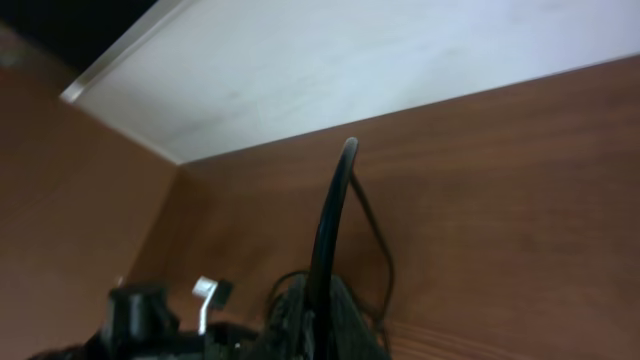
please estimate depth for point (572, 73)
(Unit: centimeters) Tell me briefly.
Along the camera's viewing axis, point (572, 73) is 46.2 cm out.

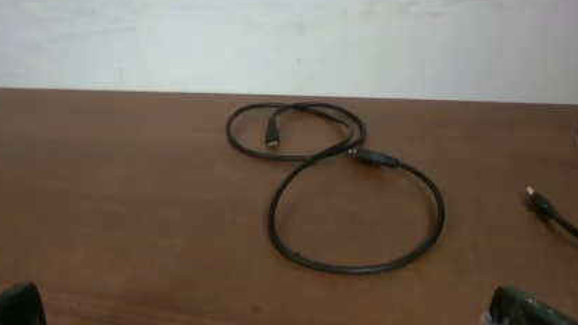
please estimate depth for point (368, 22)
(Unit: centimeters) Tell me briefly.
Along the camera's viewing axis, point (368, 22) is 56.6 cm out.

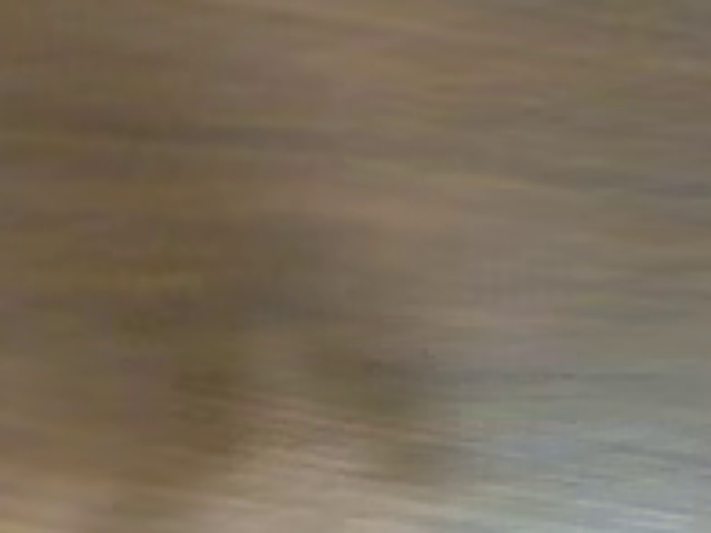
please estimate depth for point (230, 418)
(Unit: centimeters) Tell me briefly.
Along the camera's viewing axis, point (230, 418) is 11.6 cm out.

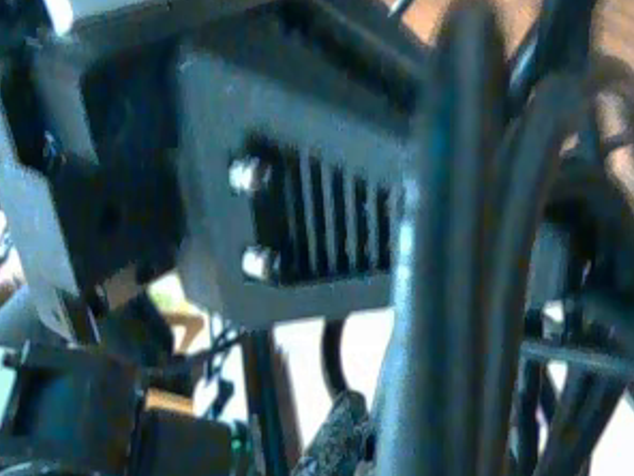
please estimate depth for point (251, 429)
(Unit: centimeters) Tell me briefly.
Along the camera's viewing axis, point (251, 429) is 47.6 cm out.

